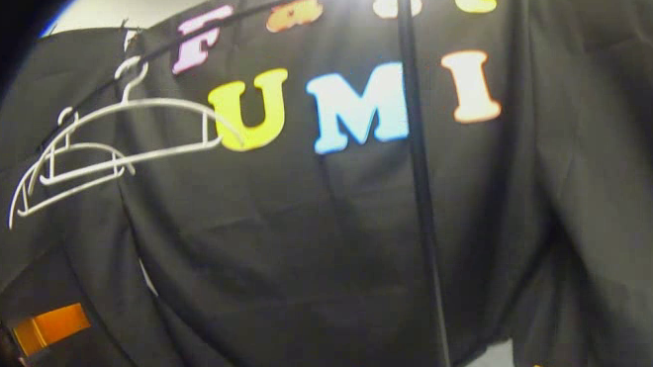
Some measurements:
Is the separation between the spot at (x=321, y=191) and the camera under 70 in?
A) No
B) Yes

B)

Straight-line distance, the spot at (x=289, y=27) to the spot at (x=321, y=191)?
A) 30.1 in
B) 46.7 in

A)

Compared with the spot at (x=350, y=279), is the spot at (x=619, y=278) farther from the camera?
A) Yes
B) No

B)

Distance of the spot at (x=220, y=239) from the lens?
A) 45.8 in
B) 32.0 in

A)

